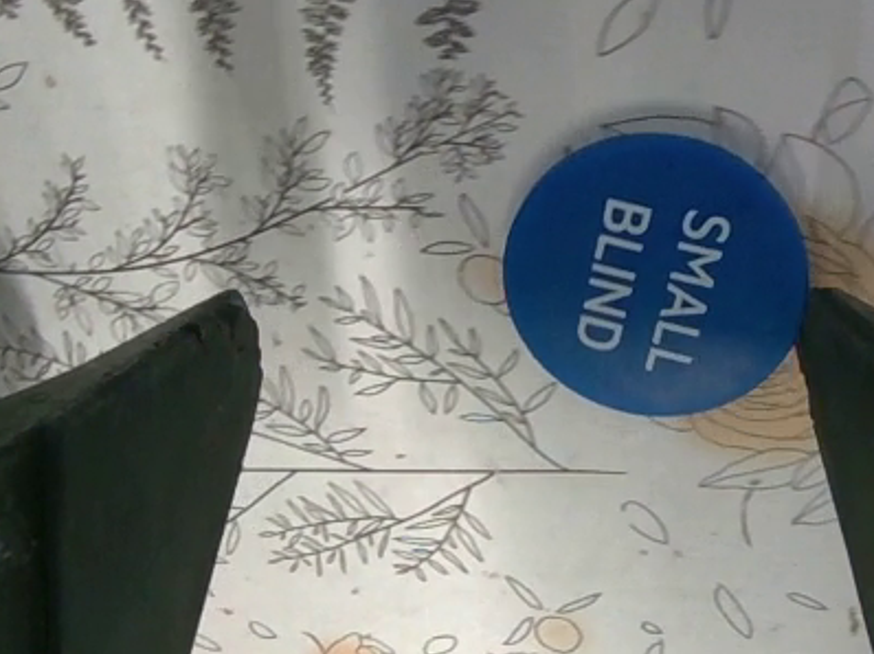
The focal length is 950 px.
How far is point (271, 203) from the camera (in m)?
0.165
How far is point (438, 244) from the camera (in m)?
0.161
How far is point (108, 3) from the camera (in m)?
0.158
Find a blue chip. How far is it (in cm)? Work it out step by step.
Location: (657, 260)
Opposite edges: (503, 275), (807, 275)
Size in the image = 807 - 503 = 304 px
Actual size: about 4.8 cm
Depth = focal length * actual size / size in the image = 950 * 4.8 / 304 = 15.0 cm
